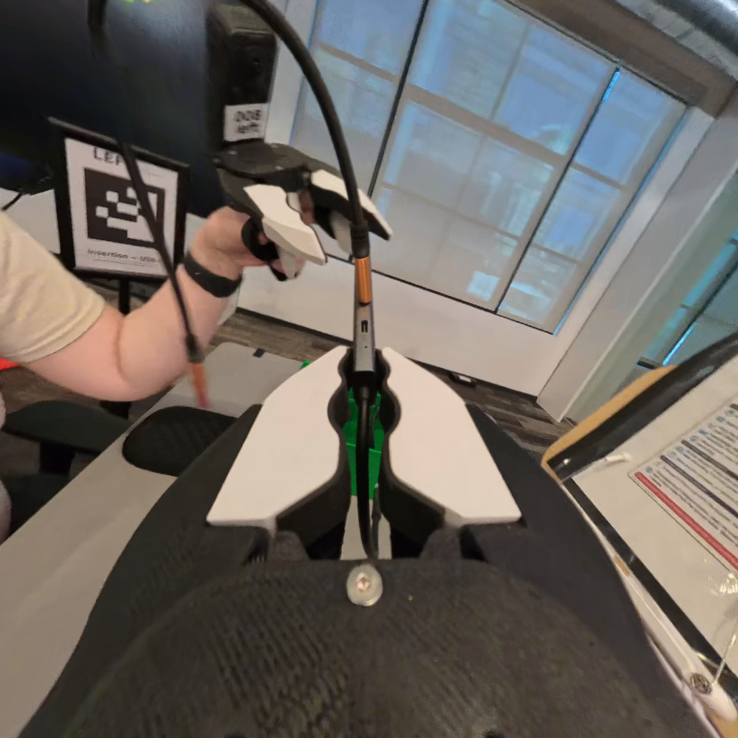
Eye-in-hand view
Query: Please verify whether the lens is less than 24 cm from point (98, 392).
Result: No
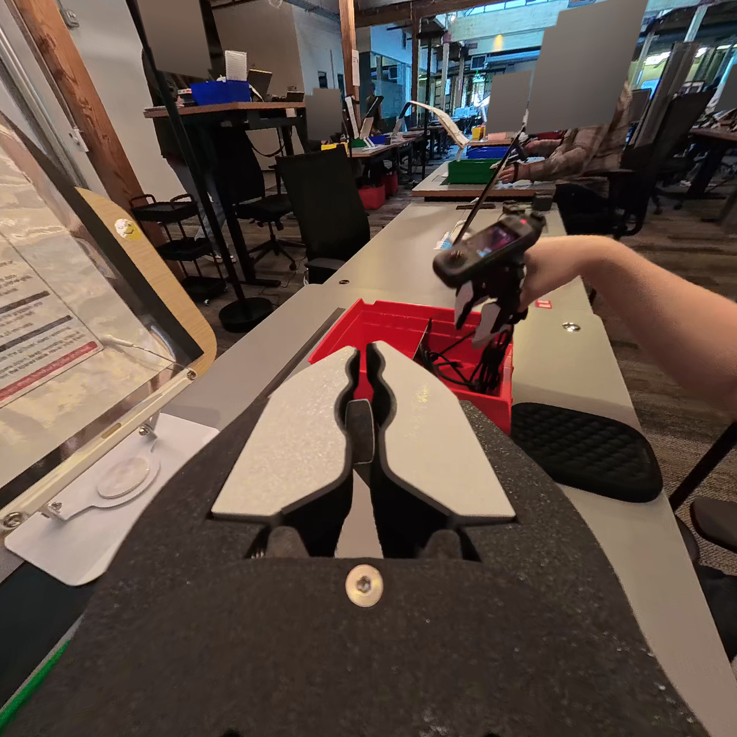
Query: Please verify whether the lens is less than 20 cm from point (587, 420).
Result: No
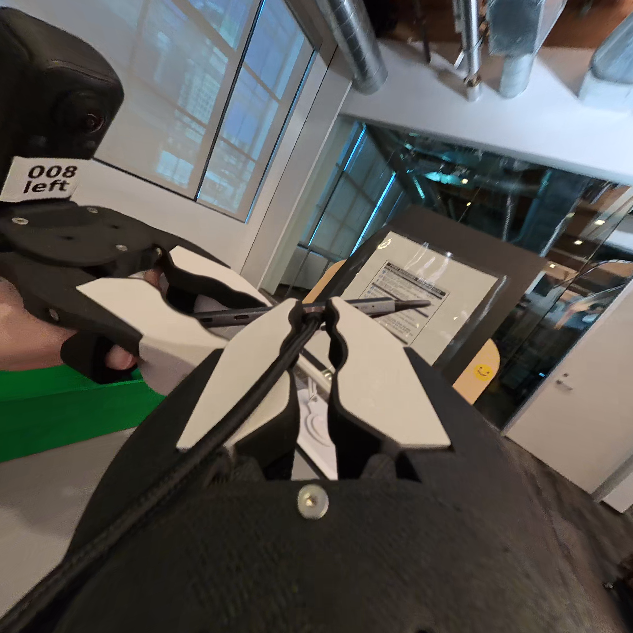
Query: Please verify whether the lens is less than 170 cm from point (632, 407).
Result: No
